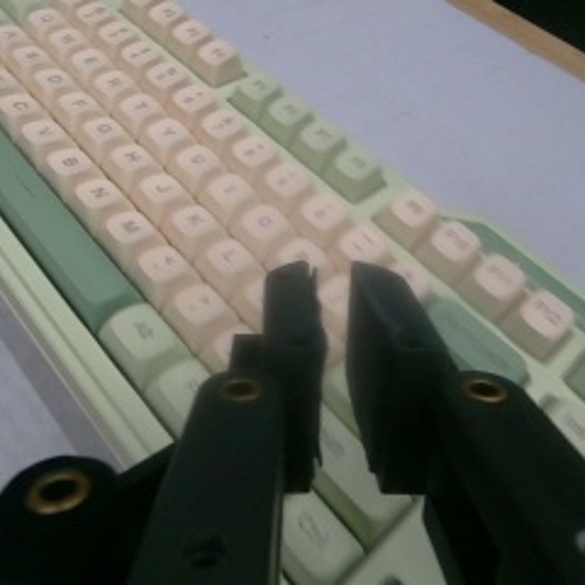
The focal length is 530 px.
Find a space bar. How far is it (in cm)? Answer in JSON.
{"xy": [88, 279], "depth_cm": 15.9}
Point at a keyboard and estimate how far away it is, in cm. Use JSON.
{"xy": [137, 176], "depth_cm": 18.8}
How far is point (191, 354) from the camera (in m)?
0.15
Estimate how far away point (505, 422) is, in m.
0.07
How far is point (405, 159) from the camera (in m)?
0.27
